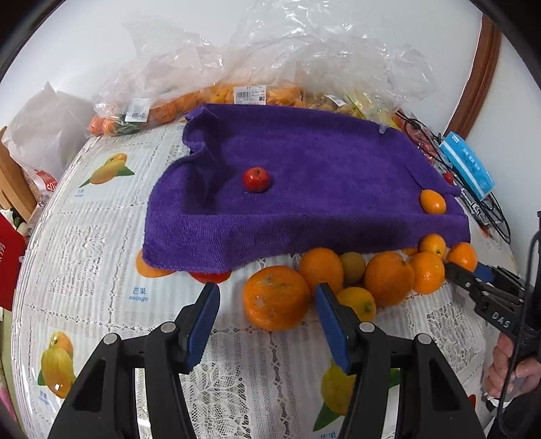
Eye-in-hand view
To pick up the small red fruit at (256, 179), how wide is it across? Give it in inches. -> Around 1.1 in
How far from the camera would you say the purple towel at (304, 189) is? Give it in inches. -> Around 8.0 in
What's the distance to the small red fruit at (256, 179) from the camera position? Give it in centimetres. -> Around 18.1 cm
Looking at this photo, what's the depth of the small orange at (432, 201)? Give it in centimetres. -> Around 19.5 cm
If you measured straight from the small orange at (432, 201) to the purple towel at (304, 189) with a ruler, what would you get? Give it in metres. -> Around 0.169 m
